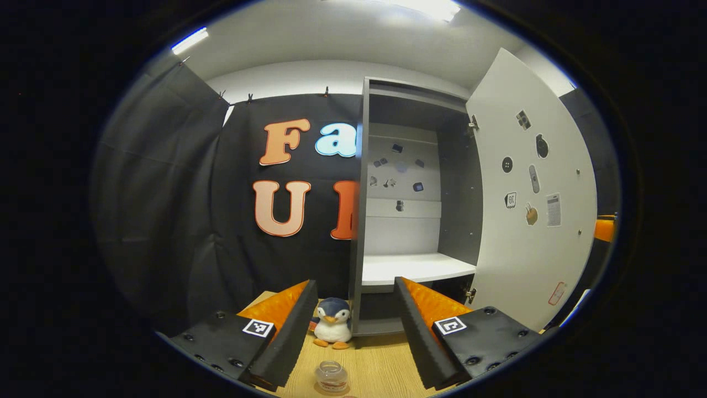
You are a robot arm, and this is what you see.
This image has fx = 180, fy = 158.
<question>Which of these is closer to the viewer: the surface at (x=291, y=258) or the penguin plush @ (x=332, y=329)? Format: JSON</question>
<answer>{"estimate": "penguin plush @ (x=332, y=329)"}</answer>
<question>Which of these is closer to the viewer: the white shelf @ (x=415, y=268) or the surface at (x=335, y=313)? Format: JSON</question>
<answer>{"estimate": "surface at (x=335, y=313)"}</answer>
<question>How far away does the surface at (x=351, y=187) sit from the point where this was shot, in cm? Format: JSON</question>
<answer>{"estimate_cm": 76.9}</answer>
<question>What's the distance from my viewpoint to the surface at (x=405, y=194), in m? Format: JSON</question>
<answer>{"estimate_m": 0.666}</answer>
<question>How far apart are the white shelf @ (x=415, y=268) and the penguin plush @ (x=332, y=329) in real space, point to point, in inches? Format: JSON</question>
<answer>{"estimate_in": 12.7}</answer>
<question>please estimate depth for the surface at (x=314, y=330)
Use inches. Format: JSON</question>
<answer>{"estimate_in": 16.1}</answer>
